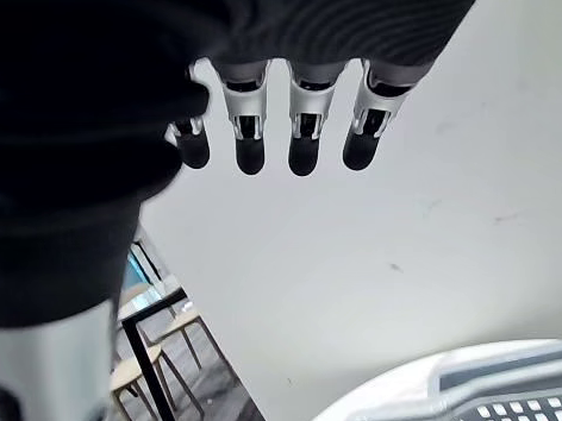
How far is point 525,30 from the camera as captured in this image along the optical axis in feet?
1.51

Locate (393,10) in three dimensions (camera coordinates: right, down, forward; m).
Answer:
(0.021, -0.037, 0.069)

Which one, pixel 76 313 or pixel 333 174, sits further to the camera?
pixel 333 174

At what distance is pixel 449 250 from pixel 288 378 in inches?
15.07

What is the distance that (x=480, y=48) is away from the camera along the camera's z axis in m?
0.47

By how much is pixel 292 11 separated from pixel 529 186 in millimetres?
553

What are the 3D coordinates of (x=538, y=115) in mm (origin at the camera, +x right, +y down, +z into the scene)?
(324, -119, 484)

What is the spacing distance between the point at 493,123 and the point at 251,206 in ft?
1.17

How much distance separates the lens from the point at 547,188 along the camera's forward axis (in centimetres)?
50.7

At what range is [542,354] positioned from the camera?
0.25 meters

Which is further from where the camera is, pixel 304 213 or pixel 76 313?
pixel 304 213

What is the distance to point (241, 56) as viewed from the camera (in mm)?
76

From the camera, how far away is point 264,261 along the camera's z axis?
62.6 cm

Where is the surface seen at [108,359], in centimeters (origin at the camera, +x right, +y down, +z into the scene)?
(-3.7, 3.3, 7.5)

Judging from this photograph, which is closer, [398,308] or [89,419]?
[89,419]

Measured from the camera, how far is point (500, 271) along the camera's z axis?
54.9 cm

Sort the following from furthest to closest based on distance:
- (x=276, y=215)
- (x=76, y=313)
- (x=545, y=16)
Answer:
1. (x=276, y=215)
2. (x=545, y=16)
3. (x=76, y=313)

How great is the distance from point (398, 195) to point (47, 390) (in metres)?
0.53

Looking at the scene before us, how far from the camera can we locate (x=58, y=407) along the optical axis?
0.07 m

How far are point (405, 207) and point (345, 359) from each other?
29.7 cm

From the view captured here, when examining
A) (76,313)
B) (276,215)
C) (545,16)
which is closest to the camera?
(76,313)

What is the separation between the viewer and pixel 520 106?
1.594 feet

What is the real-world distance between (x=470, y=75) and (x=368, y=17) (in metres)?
0.49
